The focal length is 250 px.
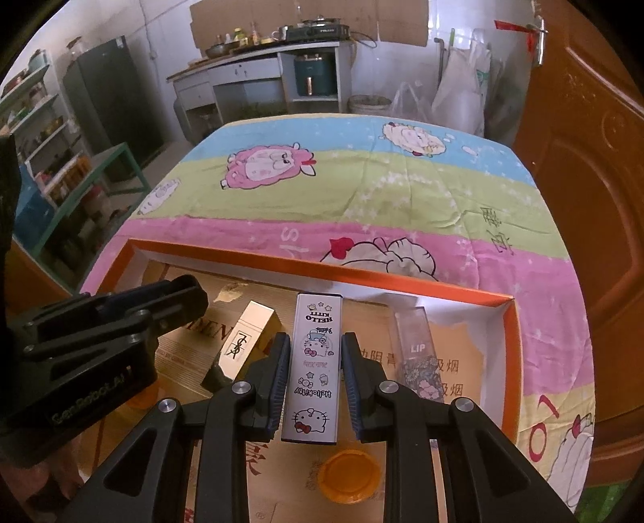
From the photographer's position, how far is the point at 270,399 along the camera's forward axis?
2.95 inches

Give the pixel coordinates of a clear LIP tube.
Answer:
(418, 354)

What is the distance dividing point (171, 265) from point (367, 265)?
0.535 feet

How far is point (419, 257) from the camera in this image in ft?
0.573

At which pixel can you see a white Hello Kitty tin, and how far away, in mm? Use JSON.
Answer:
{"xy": [314, 362], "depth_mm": 113}

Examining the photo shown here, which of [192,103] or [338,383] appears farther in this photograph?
[192,103]

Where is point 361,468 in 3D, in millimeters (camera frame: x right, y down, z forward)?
(22, 96, 95)

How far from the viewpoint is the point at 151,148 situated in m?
1.901

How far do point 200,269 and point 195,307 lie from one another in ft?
0.175

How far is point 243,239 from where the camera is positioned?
201 mm

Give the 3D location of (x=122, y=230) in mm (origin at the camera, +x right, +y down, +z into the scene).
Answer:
(-244, -56, 237)

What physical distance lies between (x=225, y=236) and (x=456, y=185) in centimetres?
23.8

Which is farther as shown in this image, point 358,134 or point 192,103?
point 192,103

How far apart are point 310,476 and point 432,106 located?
4.793 ft

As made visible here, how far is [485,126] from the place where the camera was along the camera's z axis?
2.987 ft

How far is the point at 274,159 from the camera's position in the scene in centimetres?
27.6

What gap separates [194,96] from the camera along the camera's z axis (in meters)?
1.229

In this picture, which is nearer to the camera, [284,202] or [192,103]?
[284,202]

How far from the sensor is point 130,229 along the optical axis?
0.777ft

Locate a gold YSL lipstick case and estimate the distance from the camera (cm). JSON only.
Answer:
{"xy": [246, 341], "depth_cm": 13.0}
